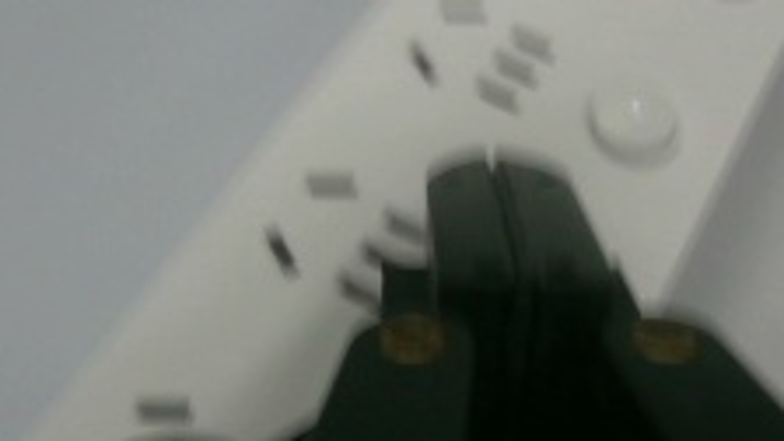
Would shoving the power strip leftward bring it closer to the middle of the picture?
yes
Rotate this image 180 degrees: would the power strip then appear higher than the round button at (631, 113)?
no
